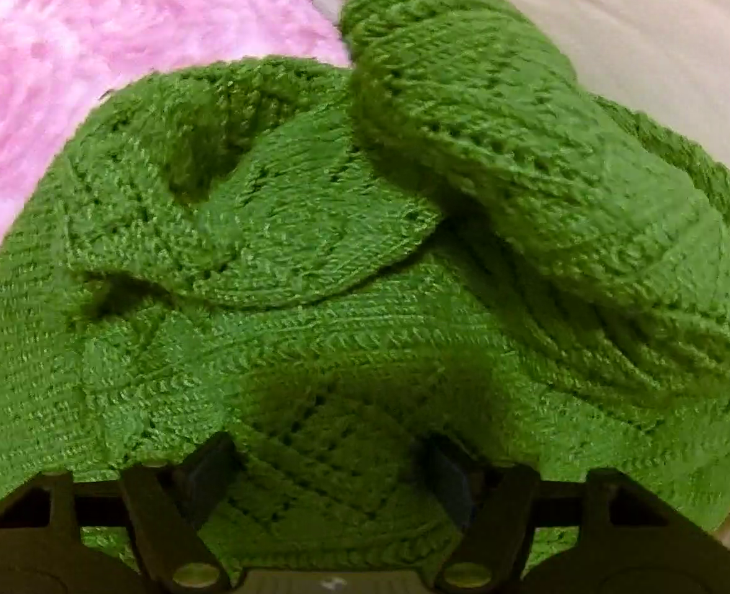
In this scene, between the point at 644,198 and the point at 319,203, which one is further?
the point at 319,203

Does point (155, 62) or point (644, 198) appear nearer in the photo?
point (644, 198)

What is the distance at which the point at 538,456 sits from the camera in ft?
0.471

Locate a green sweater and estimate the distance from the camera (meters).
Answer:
[342,320], 0.133 meters

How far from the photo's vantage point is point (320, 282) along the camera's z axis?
13.1 cm

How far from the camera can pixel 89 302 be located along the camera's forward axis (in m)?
0.124

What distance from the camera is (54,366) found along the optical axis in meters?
0.124

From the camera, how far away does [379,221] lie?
0.450 feet

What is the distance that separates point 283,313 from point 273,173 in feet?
0.142

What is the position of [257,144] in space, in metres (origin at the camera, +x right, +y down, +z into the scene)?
(-0.033, -0.049, 0.139)

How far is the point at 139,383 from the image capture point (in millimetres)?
131

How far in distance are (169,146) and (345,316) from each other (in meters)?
0.071

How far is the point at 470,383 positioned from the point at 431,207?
55 millimetres

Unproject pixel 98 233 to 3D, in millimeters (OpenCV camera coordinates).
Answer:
(-71, -18, 109)

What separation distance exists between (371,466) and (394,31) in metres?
0.120

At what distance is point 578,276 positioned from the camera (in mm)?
107

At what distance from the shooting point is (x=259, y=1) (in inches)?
7.48

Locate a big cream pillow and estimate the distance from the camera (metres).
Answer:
(652, 10), 0.129 metres

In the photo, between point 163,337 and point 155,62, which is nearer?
point 163,337
